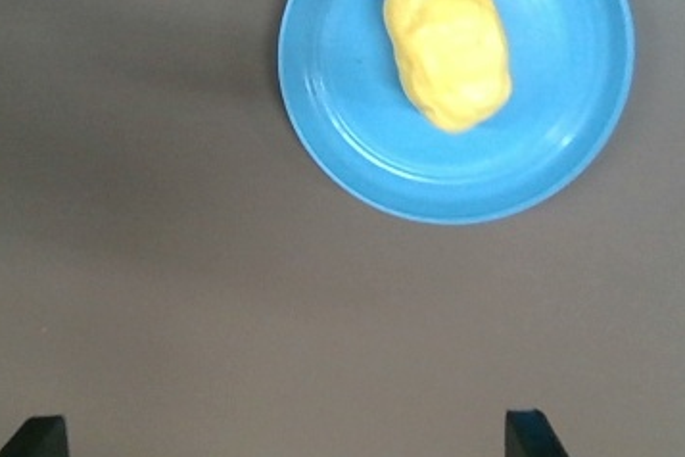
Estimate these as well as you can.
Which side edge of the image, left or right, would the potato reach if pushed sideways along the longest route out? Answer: Left
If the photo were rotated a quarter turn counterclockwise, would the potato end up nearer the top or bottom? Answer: Top
